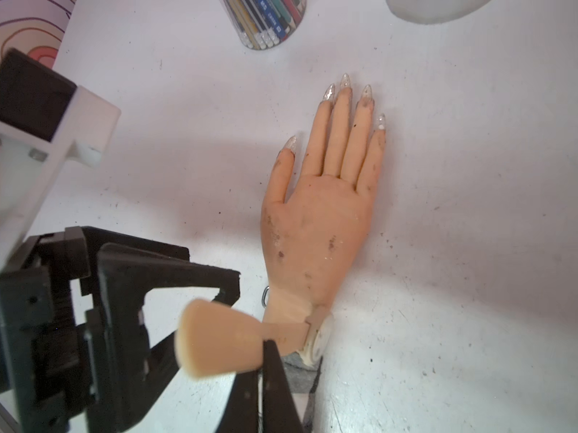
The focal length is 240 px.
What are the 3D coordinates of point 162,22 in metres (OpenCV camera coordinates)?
(-0.193, -0.273, 0.349)

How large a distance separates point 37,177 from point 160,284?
71mm

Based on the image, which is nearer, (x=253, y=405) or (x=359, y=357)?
(x=253, y=405)

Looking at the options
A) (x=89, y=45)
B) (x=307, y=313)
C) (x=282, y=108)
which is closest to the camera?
(x=307, y=313)

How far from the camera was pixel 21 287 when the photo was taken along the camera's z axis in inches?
3.09

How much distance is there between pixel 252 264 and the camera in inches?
9.13

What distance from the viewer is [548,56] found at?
20.1cm

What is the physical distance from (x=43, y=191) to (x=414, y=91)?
0.880 ft

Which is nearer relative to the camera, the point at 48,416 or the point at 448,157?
the point at 48,416

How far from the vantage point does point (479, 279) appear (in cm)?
18.3

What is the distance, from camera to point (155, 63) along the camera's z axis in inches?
13.19

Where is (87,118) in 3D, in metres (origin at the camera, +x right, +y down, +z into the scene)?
(-0.104, -0.047, 0.116)

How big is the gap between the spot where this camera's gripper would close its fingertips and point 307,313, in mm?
86

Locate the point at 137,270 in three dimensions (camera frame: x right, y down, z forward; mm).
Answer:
(-66, 22, 99)

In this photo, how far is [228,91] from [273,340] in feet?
0.89

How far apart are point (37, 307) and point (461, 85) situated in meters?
0.30

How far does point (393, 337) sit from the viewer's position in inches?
7.47

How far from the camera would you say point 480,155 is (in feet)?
0.65

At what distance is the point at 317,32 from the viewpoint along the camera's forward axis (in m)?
0.27

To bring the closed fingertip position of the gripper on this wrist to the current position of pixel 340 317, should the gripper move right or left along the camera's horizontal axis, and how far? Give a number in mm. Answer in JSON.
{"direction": "right", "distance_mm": 49}

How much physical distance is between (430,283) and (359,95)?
165 millimetres

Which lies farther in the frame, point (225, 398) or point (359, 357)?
point (225, 398)

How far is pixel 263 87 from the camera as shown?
0.887 ft

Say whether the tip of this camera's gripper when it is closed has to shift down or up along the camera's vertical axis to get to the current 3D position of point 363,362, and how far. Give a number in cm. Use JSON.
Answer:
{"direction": "down", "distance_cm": 5.4}

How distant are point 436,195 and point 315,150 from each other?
3.98 inches

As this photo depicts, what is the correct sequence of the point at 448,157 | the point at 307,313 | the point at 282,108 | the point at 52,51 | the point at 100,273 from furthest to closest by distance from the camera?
the point at 52,51
the point at 282,108
the point at 448,157
the point at 307,313
the point at 100,273

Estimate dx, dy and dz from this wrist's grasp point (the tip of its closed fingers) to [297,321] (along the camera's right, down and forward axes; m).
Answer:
(0.013, 0.020, 0.081)
